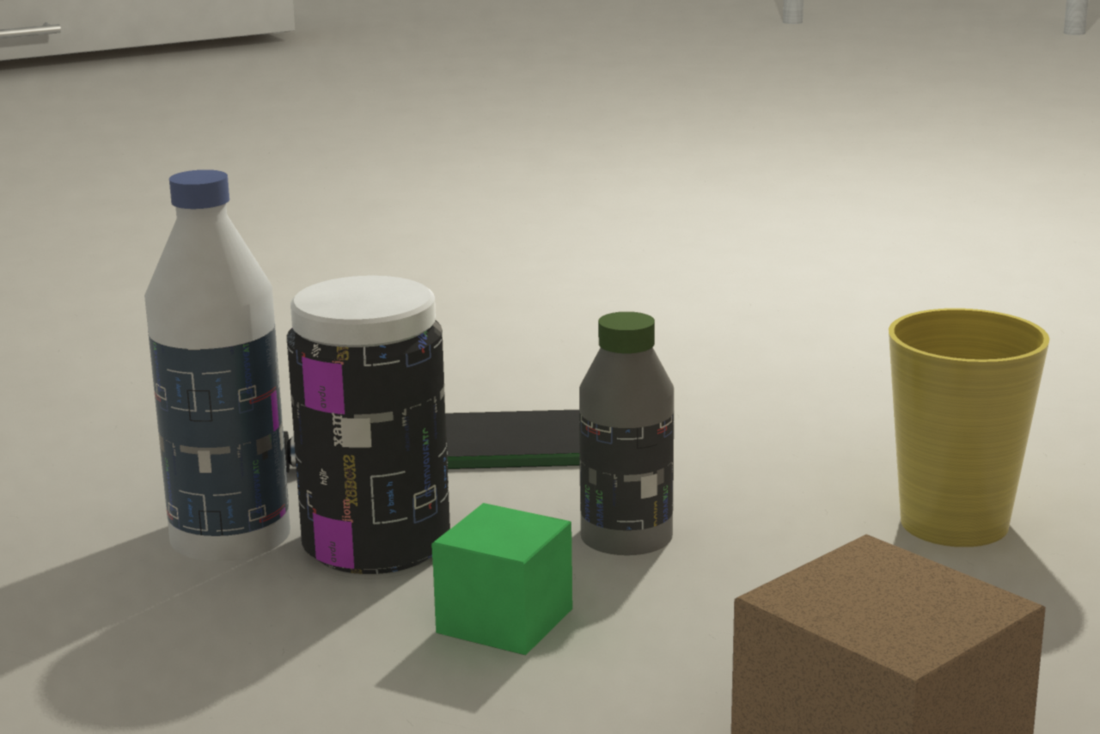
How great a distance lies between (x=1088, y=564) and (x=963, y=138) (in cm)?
95.6

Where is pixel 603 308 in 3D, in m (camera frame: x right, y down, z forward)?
(0.041, -0.044, 1.334)

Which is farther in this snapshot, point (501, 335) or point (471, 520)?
point (501, 335)

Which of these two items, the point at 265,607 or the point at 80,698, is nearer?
the point at 80,698

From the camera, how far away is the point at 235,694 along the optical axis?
827 mm

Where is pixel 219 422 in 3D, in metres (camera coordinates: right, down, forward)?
(-0.174, 0.029, 0.926)

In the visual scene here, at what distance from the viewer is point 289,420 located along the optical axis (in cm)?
113.8

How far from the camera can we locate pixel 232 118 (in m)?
1.960

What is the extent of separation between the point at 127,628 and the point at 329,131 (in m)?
1.079

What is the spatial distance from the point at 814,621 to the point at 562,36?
69.69 inches

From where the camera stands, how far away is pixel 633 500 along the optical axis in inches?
37.05

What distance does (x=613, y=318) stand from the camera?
93.5cm

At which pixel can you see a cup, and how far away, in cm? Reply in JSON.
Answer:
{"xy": [962, 419], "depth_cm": 92.0}

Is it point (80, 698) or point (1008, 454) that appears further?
point (1008, 454)

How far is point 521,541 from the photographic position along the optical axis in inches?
33.78

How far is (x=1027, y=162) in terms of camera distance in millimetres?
1722

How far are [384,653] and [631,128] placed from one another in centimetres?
111.0

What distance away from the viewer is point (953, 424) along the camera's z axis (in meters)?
0.923
